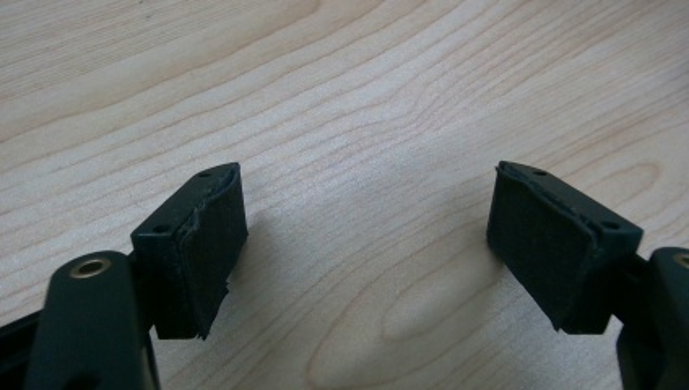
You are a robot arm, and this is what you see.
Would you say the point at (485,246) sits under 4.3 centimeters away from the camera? No.
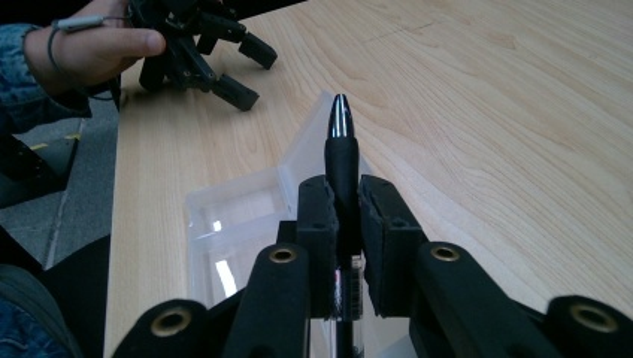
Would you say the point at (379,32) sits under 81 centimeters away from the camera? Yes.
